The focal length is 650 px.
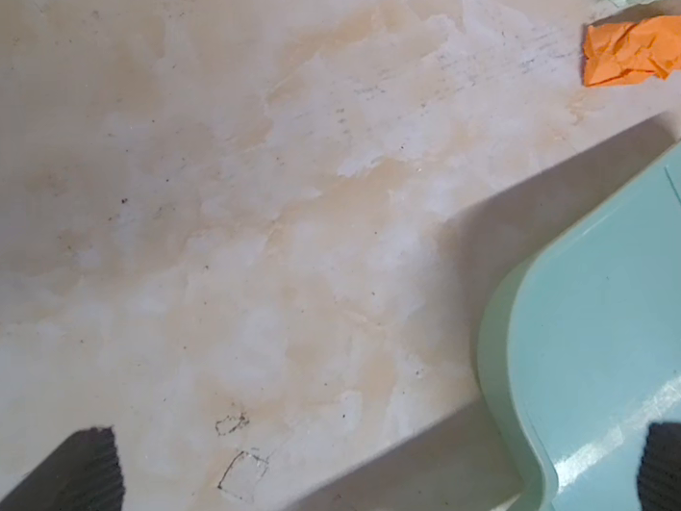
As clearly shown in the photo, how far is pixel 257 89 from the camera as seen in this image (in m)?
0.221

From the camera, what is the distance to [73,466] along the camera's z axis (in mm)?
94

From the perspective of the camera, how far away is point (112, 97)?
21.2 cm

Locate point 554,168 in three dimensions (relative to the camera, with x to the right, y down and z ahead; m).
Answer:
(0.083, -0.032, 0.244)

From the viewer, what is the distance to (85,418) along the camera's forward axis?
0.705 ft

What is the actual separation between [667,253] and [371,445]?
0.133 m

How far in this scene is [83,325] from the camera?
0.701 ft

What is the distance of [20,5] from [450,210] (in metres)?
0.160

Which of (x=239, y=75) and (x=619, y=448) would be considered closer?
(x=239, y=75)

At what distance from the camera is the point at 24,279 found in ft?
0.688

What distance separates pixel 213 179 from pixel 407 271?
0.243 ft

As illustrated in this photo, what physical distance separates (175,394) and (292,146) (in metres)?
0.082

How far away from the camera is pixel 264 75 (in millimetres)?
221

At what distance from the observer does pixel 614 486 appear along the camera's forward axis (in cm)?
25.1

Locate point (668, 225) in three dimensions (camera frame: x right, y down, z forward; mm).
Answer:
(131, -13, 254)

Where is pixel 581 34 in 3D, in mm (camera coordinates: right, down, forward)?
(98, -84, 245)

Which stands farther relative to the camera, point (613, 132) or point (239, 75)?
point (613, 132)

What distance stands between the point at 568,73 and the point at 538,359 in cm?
10.2

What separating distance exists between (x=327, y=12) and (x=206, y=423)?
0.135m

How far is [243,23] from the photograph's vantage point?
0.219 metres
